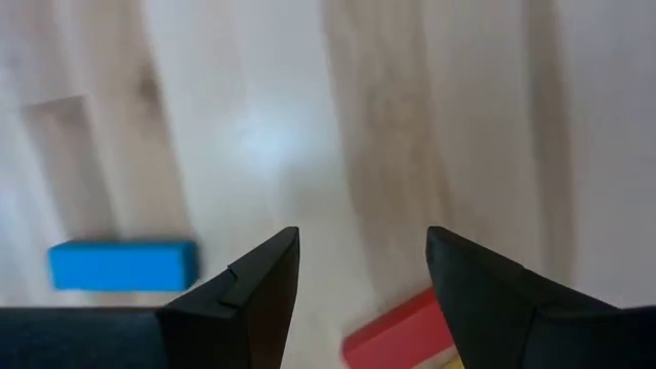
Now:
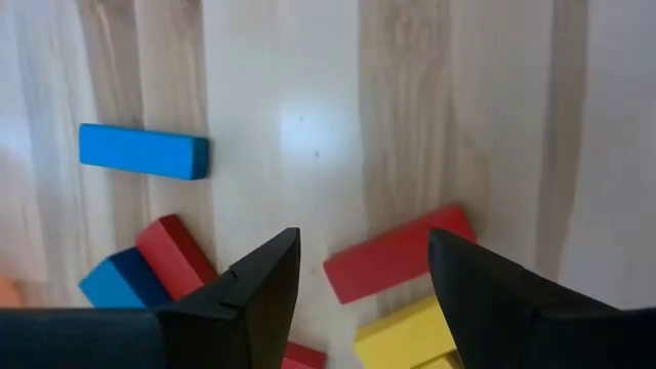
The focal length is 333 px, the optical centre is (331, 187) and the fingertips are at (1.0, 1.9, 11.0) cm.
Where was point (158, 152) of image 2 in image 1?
[143, 267]
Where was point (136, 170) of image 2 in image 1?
[121, 289]
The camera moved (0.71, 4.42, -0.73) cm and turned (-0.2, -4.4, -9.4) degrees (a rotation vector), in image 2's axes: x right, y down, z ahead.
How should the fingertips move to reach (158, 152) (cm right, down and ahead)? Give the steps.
In image 1: (143, 267)
Lens distortion: small
Without the rotation = (143, 267) rotated by (0.2, 4.4, 9.4) degrees = (166, 234)
Parallax in y = 234 - 152 = 82 px
Pixels from centre = 234 - 187 = 47 px
Depth = (focal length * move down - pixels from centre * move ahead) / parallax = (333 * 4.42 - 47 * (-0.73)) / 82 = (1471.86 - (-34.31)) / 82 = 1506.17 / 82 = 18.4 cm
Right of the camera = (x - centre x) * depth / focal length = (158 - 331) * 18.4 / 333 = -9.6 cm
Down from the camera = (y - centre y) * depth / focal length = (152 - 187) * 18.4 / 333 = -1.9 cm
Offset = (right, down, depth) - fingertips = (-9.6, -1.9, 18.4) - (1.0, 1.9, 11.0) = (-10.6, -3.8, 7.4) cm
Between the fingers? no
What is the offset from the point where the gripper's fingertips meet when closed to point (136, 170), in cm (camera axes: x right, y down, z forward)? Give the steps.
In image 1: (121, 289)
Lens distortion: small
Without the rotation = (121, 289) rotated by (0.2, 4.4, 9.4) degrees = (142, 251)
Parallax in y = 251 - 170 = 81 px
Pixels from centre = 251 - 187 = 64 px
Depth = (focal length * move down - pixels from centre * move ahead) / parallax = (333 * 4.42 - 64 * (-0.73)) / 81 = (1471.86 - (-46.72)) / 81 = 1518.58 / 81 = 18.7 cm
Right of the camera = (x - centre x) * depth / focal length = (136 - 331) * 18.7 / 333 = -11.0 cm
Down from the camera = (y - centre y) * depth / focal length = (170 - 187) * 18.7 / 333 = -1.0 cm
Offset = (right, down, depth) - fingertips = (-11.0, -1.0, 18.7) - (1.0, 1.9, 11.0) = (-12.0, -2.9, 7.7) cm
Between the fingers? no
